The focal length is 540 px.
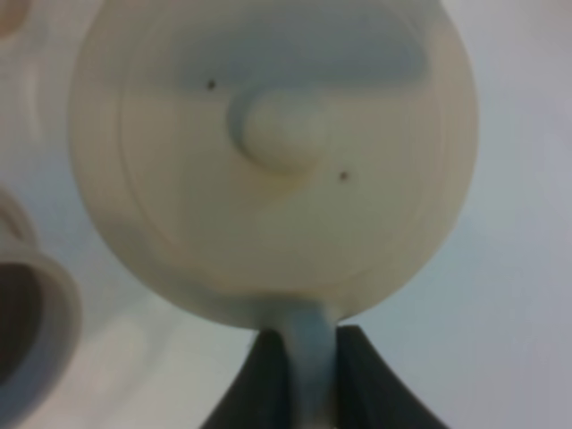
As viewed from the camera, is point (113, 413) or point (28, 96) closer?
point (28, 96)

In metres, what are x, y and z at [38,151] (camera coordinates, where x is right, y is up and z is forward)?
(-0.084, 0.021, 0.185)

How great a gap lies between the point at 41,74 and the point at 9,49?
0.013 metres

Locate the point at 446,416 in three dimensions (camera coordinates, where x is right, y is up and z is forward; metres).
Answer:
(0.101, -0.129, 0.352)

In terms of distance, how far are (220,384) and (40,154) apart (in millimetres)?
190

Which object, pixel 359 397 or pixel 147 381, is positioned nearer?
pixel 359 397

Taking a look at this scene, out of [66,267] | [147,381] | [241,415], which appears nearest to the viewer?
[241,415]

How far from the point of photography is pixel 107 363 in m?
0.240

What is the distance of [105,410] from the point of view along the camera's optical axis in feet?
0.812

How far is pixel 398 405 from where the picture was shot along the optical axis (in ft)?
0.276

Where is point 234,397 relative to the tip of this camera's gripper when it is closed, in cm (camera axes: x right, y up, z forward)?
(-1.1, 0.0, -3.2)

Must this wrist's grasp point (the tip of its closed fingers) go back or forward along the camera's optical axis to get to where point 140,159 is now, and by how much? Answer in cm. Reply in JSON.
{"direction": "forward", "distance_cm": 3.9}

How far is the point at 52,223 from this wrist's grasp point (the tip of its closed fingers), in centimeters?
12.0

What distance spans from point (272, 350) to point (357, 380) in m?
0.019

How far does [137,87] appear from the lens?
0.160 metres

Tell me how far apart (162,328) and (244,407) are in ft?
0.618

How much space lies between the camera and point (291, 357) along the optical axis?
10.7 cm

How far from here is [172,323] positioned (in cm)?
27.0

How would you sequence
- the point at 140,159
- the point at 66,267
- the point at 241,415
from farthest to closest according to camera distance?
the point at 66,267 > the point at 140,159 > the point at 241,415

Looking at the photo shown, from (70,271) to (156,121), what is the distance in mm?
84

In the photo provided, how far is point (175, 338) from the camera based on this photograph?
27.6 centimetres

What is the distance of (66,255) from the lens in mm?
207

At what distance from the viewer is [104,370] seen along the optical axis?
239 mm

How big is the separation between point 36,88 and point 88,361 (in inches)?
4.53

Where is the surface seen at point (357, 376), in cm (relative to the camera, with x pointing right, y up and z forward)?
(1.2, -2.7, 9.2)

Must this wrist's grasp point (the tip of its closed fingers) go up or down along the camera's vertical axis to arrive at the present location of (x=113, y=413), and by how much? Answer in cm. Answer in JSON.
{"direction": "down", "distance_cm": 6.2}
